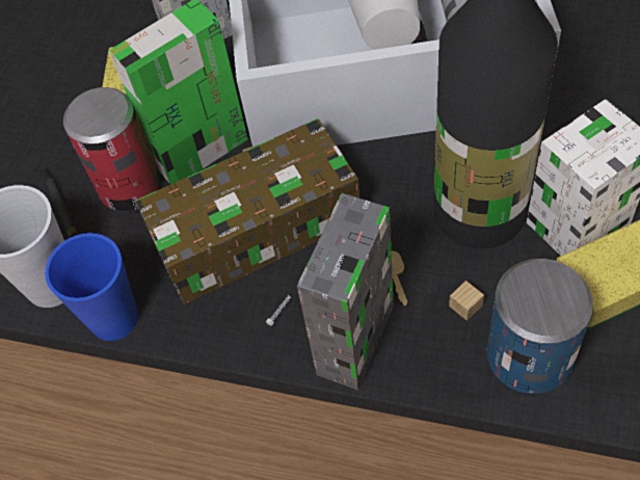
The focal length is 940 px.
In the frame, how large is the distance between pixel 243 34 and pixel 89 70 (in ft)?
0.800

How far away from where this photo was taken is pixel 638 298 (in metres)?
0.823

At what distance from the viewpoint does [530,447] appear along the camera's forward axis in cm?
151.5

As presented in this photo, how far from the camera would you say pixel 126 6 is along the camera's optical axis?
1097mm

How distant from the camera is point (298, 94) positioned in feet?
2.918

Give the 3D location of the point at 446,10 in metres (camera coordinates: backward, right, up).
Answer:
(-0.997, 0.134, 0.243)

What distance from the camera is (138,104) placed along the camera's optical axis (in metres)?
0.850

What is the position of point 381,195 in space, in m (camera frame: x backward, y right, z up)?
(-0.927, 0.061, 0.044)

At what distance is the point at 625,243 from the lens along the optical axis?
0.831 meters

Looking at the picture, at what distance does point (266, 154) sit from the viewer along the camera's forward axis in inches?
34.47

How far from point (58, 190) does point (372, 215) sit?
0.392 metres

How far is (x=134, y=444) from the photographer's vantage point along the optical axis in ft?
5.154

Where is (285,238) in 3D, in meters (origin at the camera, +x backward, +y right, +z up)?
(-0.874, -0.033, 0.001)

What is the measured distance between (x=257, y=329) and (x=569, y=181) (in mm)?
306

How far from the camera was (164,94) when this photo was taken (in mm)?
849
